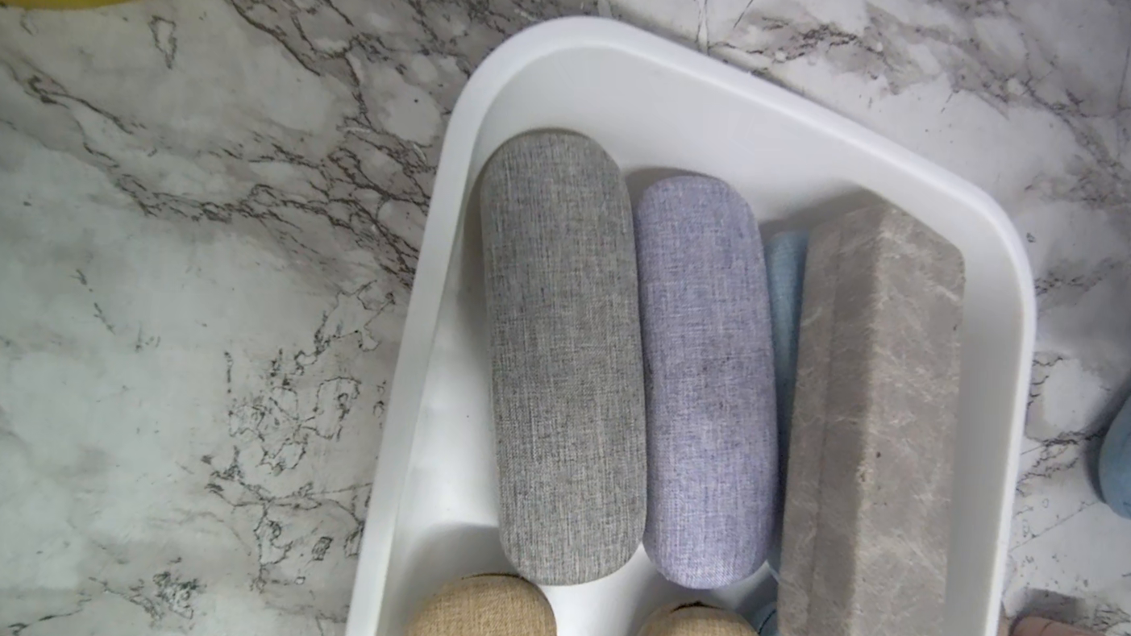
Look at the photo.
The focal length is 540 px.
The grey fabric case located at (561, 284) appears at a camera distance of 19.2 centimetres.
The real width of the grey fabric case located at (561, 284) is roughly 5.6 centimetres.
